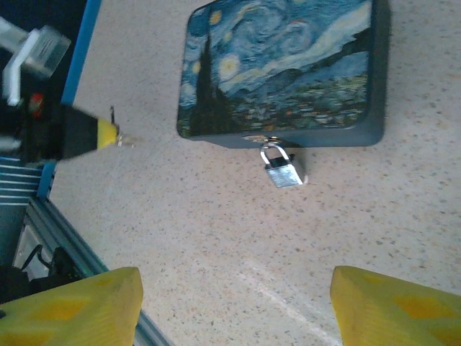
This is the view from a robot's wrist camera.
find the forward offset of the padlock from the fingertips along the approach axis
Report lengths in cm. Round it. -> 16
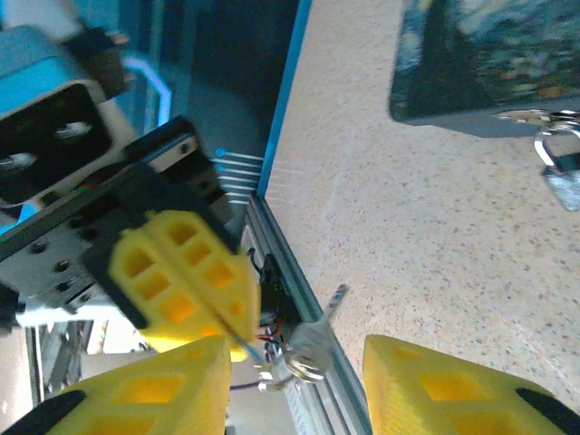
find the forward offset of the padlock from the fingertips along the approach axis
Report lengths in cm. Round it. -> 9
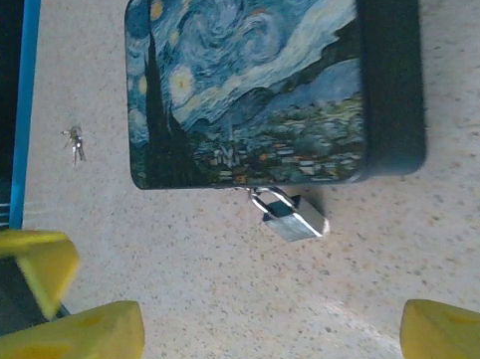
find the forward offset of the small silver padlock from the fingertips along the approach axis
Report lengths in cm. Round it. -> 13
